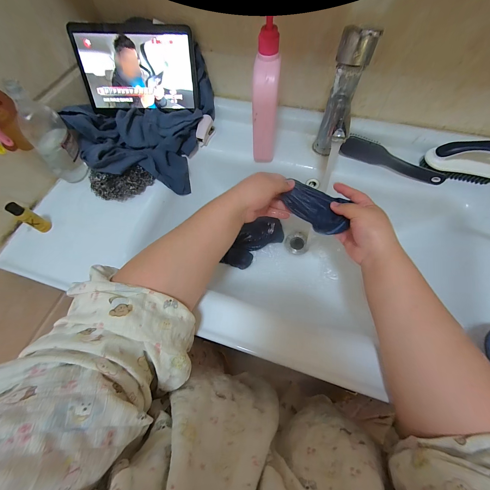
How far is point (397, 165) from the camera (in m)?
0.423
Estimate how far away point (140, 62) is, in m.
0.438
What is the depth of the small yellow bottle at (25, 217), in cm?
38.3
